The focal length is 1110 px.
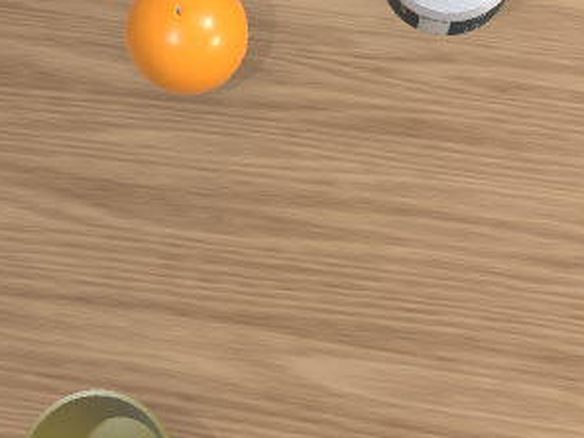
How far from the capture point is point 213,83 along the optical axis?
0.681 metres

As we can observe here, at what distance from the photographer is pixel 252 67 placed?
0.723 meters

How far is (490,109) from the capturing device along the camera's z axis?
0.714 m

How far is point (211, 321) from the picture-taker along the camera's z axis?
2.286ft

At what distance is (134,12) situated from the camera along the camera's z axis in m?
0.669

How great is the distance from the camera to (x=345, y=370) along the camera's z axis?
2.262 ft
